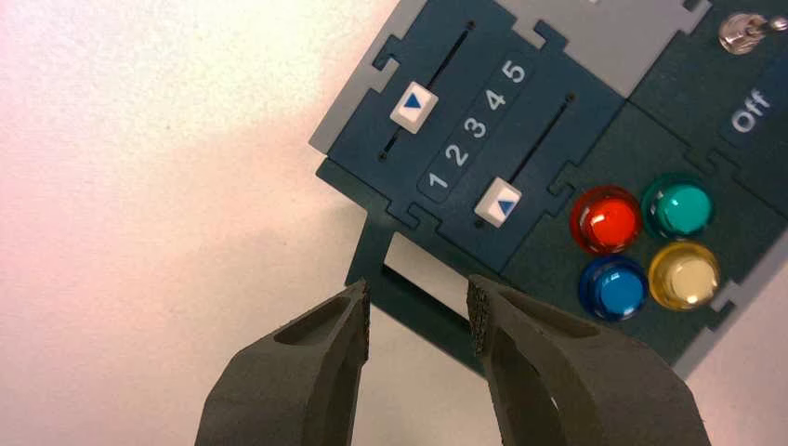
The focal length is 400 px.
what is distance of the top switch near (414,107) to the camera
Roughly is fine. Roughly 19 cm.
